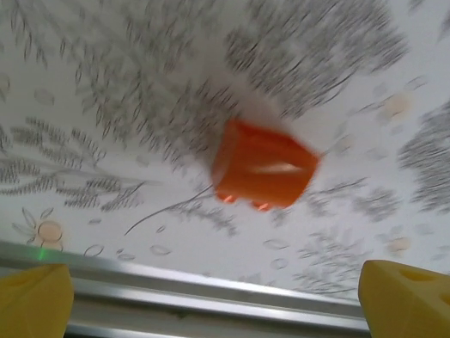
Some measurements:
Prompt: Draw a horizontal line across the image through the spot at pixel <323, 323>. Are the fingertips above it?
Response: Yes

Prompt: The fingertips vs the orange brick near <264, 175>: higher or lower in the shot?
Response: Lower

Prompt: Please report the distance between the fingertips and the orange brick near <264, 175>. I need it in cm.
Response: Approximately 4.8 cm

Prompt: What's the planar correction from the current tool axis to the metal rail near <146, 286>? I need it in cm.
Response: 3.3 cm to the left, 6.1 cm down

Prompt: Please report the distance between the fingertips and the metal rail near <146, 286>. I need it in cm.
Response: Approximately 8.7 cm

